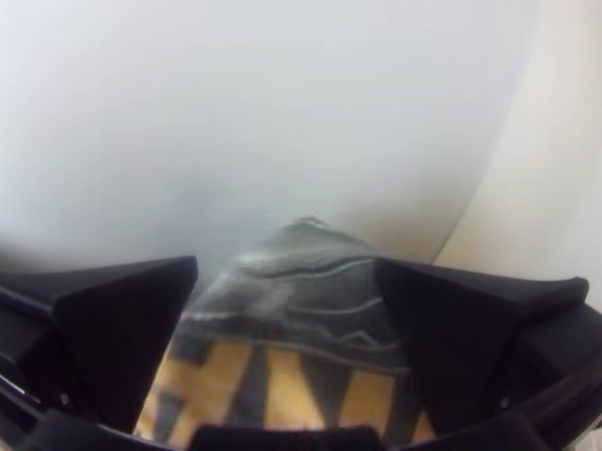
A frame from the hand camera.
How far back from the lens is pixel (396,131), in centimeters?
41.4 centimeters
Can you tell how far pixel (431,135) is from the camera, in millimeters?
438 millimeters
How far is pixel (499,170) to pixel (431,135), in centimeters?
23.0 centimeters
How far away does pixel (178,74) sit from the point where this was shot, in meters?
0.287 meters
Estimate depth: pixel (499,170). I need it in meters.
0.514 meters
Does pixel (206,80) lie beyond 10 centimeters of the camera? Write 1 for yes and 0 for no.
1
